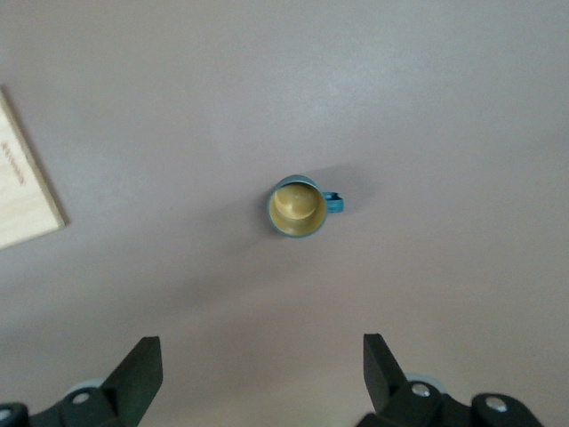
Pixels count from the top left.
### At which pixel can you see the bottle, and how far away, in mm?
I'd need a view that shows the bottle, and this one doesn't.

